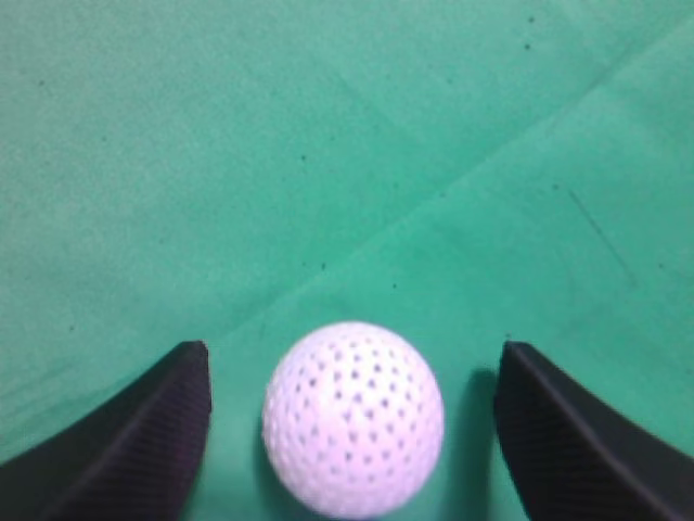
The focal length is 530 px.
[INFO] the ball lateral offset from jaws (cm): left 0.1
